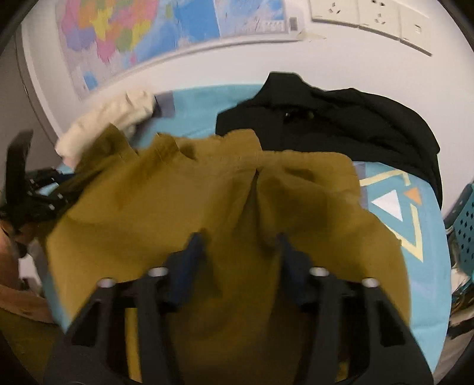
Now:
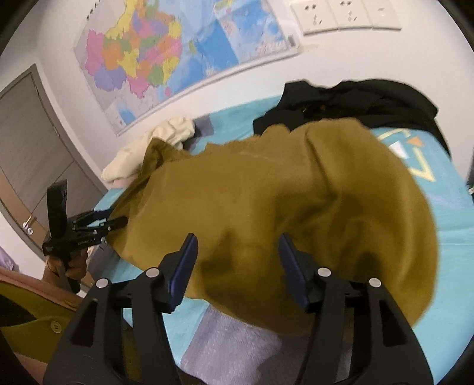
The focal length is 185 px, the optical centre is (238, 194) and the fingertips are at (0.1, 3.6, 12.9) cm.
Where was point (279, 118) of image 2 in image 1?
[252, 117]
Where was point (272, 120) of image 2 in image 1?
[239, 120]
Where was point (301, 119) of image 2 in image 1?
[278, 126]
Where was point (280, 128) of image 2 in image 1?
[248, 136]
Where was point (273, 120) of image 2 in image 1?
[241, 120]
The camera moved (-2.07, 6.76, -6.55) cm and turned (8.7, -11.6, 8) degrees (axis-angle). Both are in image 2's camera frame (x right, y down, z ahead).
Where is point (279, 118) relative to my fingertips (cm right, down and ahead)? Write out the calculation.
Match in image 1: (252, 117)
Lens distortion: too large to triangulate
Depth: about 31.5 cm
Right of the camera: about 7.7 cm
Down from the camera: about -14.1 cm
Offset = (right, down, depth) - fingertips = (7.7, -14.1, 31.5) - (0.1, 3.6, 12.9) = (7.6, -17.7, 18.6) cm
Between the fingers? no
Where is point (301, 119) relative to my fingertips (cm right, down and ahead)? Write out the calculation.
Match in image 1: (278, 126)
Lens distortion: too large to triangulate
Depth: about 28.8 cm
Right of the camera: about 10.9 cm
Down from the camera: about -12.9 cm
Offset = (right, down, depth) - fingertips = (10.9, -12.9, 28.8) - (0.1, 3.6, 12.9) = (10.8, -16.5, 15.9) cm
Between the fingers? no
